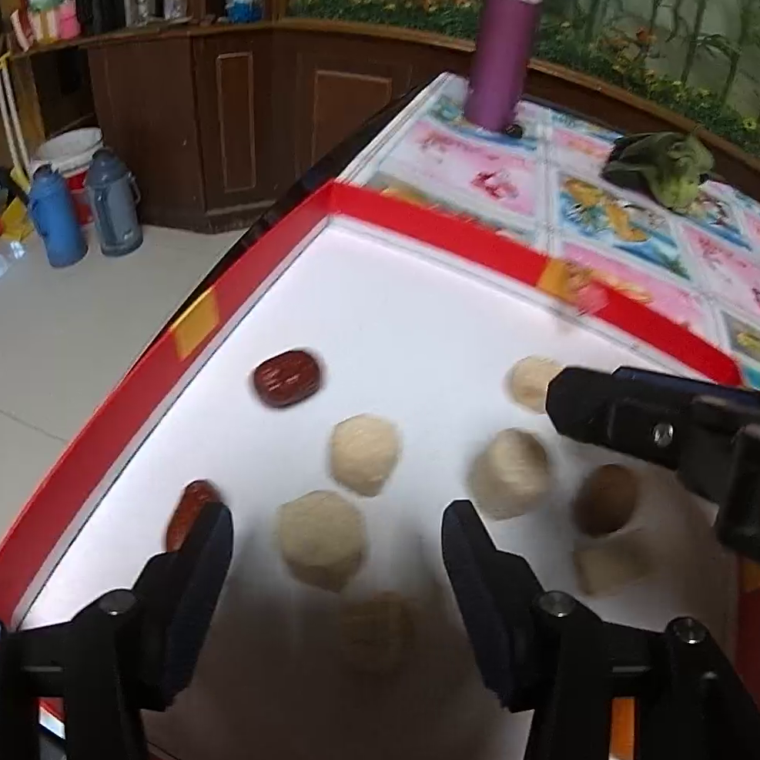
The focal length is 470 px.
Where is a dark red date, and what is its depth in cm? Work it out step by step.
Position in the image: (290, 377)
Edge pixels: (254, 391), (320, 366)
Apparent size = sqrt((320 - 254)^2 + (391 - 366)^2) = 71 px
Physical size: about 2.6 cm
Distance from the camera = focal length * physical size / apparent size = 470 * 2.6 / 71 = 17.2 cm
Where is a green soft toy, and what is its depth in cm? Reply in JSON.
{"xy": [667, 162], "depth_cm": 33.2}
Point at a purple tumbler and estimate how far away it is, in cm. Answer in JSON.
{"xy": [495, 54], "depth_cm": 36.9}
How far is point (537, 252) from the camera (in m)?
0.22
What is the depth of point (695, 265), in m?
0.31
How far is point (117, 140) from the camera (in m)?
1.30
